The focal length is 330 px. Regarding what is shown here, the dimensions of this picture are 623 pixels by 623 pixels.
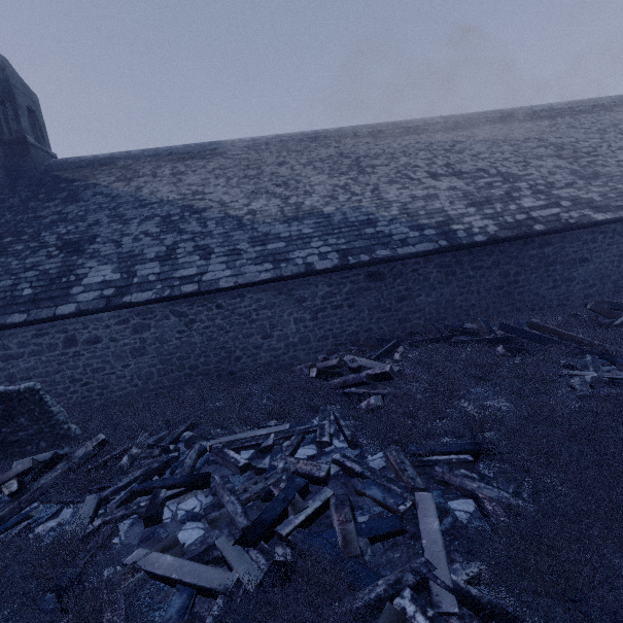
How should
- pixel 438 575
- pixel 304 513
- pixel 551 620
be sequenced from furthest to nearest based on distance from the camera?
pixel 304 513, pixel 438 575, pixel 551 620

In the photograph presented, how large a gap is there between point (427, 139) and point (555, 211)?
663 centimetres

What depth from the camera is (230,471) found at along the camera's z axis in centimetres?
516

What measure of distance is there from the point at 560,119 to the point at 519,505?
19.8m

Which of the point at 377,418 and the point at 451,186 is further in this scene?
the point at 451,186

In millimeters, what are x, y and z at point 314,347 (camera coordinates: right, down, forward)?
(84, 1040, 9532)

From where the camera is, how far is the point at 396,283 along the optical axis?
9761 millimetres

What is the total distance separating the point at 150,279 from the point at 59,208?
18.0 ft

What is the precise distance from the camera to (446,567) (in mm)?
2870

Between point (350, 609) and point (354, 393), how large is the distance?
13.2 feet

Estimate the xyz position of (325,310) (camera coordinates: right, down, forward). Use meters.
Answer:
(0.41, -0.03, 9.48)

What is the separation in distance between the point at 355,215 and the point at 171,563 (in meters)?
9.76

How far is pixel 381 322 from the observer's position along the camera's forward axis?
9798 millimetres

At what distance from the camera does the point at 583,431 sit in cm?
424

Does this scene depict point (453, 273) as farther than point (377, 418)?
Yes

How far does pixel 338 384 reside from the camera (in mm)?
6991

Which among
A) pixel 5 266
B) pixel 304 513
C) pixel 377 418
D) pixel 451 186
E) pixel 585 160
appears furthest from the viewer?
pixel 585 160

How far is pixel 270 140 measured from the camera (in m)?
14.7

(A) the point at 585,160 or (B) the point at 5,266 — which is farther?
(A) the point at 585,160

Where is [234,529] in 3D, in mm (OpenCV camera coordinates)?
(-916, 2583, 3897)

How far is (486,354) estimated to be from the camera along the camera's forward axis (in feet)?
24.8

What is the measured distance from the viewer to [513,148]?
14.1 m

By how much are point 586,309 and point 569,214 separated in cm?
333
